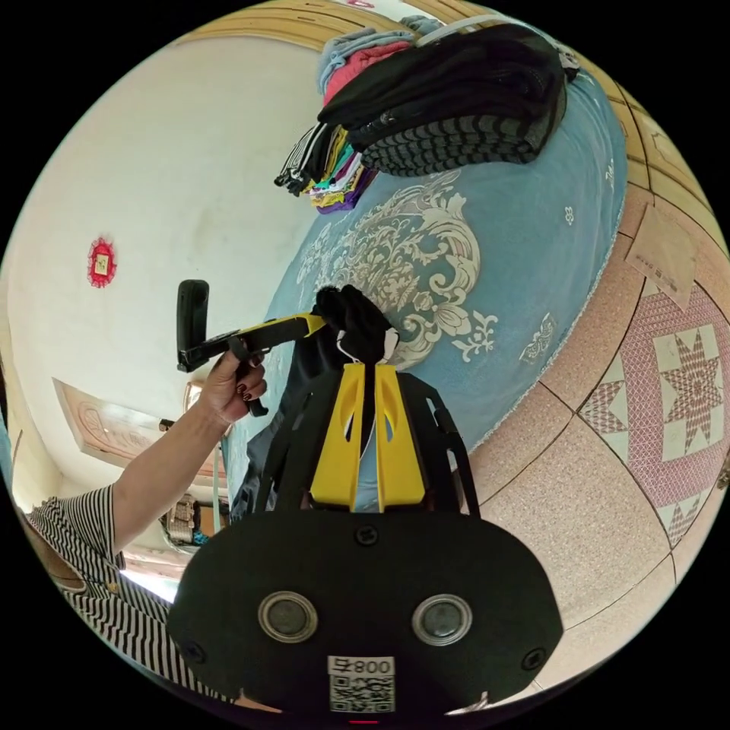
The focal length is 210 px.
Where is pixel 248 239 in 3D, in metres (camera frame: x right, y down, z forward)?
(-0.580, -0.641, 0.836)

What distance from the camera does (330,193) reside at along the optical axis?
55.1cm

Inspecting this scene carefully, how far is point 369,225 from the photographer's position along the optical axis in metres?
0.392

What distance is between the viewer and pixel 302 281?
689 mm

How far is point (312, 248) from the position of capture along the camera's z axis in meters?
0.730

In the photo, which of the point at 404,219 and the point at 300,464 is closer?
the point at 300,464

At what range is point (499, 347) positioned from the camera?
23.4 centimetres

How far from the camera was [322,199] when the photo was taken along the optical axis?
0.619 metres

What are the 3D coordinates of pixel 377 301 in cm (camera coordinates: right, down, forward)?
(1.6, -9.8, 29.5)

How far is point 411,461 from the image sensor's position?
0.069m

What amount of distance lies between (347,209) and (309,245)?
300mm

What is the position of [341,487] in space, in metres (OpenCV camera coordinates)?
(-0.008, 0.037, 0.061)

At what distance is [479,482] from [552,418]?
0.314 meters

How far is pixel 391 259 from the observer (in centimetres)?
29.6

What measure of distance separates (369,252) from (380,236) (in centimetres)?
3.8

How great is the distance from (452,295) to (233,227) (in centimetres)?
110.2

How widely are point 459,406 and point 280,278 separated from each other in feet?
3.554

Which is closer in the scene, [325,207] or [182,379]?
[325,207]

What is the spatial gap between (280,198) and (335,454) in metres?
1.179

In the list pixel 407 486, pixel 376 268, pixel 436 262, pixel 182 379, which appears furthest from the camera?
pixel 182 379

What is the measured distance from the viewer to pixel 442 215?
0.225 meters

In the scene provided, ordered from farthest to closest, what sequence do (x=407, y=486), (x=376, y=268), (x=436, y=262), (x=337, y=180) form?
(x=337, y=180) → (x=376, y=268) → (x=436, y=262) → (x=407, y=486)
